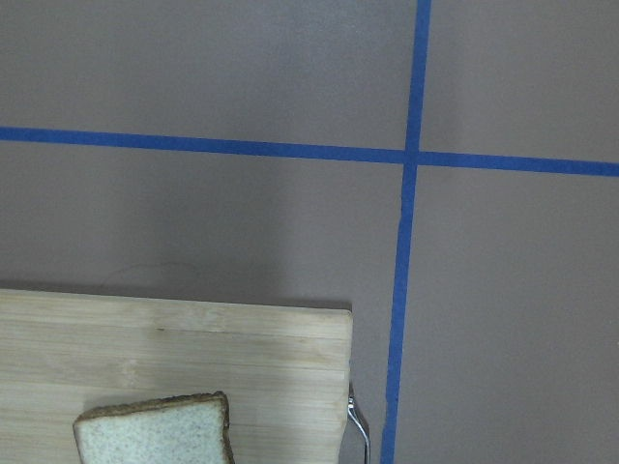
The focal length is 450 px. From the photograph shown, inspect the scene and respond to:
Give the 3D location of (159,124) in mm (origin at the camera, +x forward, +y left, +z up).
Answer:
(335, 114, 80)

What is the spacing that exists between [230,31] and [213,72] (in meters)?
0.03

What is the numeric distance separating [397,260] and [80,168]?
0.25 meters

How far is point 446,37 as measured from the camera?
327 millimetres

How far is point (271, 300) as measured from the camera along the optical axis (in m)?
0.34

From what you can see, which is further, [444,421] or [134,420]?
[444,421]

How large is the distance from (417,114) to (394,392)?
8.29 inches

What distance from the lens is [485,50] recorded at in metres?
0.33

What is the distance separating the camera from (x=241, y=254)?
1.111 feet

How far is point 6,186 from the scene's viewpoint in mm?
340

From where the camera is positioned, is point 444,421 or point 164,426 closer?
point 164,426

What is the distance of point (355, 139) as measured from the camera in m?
0.33

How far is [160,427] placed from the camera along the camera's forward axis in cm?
31.4

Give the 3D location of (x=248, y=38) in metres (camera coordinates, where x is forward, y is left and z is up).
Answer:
(0.330, 0.046, 0.142)

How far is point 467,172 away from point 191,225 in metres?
0.21

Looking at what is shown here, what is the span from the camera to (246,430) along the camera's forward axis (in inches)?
12.86

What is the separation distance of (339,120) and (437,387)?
21.5 cm

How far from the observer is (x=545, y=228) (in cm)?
33.2

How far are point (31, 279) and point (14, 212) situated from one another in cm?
5.3

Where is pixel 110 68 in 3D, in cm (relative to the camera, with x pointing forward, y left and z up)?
(33.4, 14.9, 12.2)
